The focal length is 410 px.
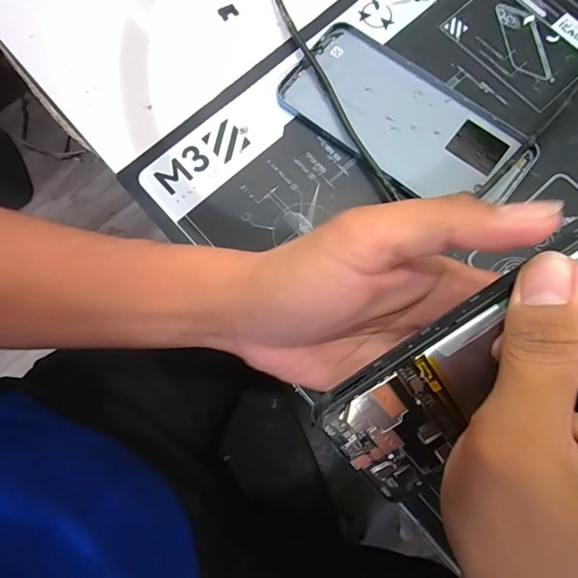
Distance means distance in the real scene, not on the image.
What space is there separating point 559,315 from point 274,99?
22.4cm

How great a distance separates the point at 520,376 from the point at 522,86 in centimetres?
24.4

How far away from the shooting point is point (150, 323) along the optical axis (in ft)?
0.692

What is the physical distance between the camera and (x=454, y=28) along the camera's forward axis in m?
0.291

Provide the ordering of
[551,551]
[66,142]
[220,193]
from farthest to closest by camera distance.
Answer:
[66,142] > [220,193] > [551,551]

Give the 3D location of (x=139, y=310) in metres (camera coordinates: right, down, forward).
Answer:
(-0.075, 0.011, 0.207)

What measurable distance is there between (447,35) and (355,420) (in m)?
0.275

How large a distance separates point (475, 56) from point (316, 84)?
0.113 meters

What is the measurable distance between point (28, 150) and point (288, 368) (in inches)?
50.81

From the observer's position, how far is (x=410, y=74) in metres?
0.278

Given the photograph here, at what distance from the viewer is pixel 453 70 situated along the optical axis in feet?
0.928

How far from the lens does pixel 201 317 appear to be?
0.199m

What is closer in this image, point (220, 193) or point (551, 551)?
point (551, 551)

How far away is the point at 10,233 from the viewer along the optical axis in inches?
8.76

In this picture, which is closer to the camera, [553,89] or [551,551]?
[551,551]

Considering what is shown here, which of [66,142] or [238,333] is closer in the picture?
[238,333]

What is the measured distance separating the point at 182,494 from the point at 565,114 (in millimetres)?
459

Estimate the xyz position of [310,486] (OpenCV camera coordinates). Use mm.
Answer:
(28, 255, 533)

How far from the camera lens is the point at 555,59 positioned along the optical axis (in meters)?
0.285

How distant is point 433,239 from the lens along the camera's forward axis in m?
0.146

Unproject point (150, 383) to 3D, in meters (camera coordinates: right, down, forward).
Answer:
(-0.146, 0.100, 0.437)

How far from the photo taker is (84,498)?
27.7 cm

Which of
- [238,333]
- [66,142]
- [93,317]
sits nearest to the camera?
[238,333]
